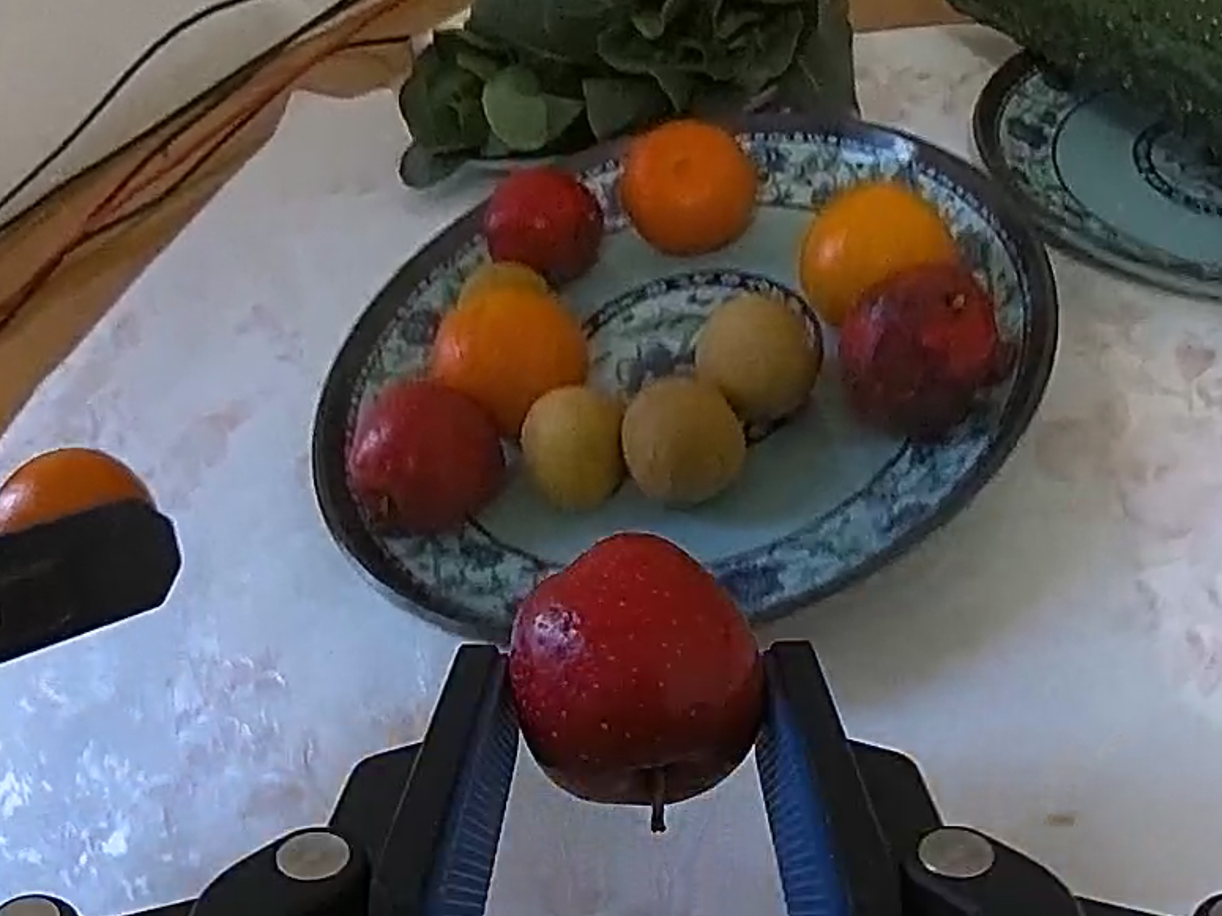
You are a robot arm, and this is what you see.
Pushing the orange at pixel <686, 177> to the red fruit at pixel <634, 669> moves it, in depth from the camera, closer
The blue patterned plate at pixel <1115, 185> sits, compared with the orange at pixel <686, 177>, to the right in the photo.
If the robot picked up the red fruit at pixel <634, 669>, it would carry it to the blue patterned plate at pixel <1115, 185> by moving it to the right in the frame.
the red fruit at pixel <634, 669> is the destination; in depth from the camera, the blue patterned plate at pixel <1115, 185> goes closer
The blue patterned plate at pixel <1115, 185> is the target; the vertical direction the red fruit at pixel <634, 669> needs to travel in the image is up.
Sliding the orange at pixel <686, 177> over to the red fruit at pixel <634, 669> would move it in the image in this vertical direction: down.
